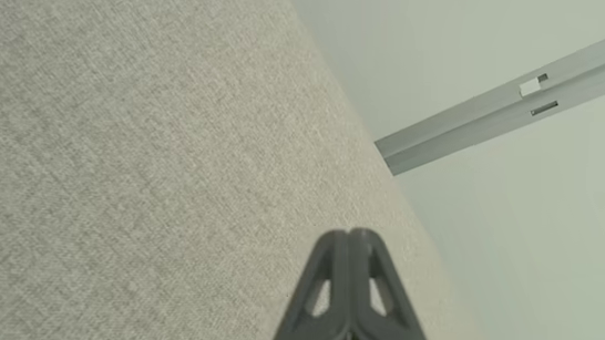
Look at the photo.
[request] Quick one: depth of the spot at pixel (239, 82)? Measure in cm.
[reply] 28.3 cm
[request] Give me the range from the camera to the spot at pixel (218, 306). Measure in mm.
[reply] 208 mm
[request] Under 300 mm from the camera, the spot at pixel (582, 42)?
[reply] no
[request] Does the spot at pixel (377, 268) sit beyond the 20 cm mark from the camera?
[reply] no
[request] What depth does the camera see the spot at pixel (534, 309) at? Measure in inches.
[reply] 34.0 in
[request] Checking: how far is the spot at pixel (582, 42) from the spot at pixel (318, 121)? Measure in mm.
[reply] 462 mm
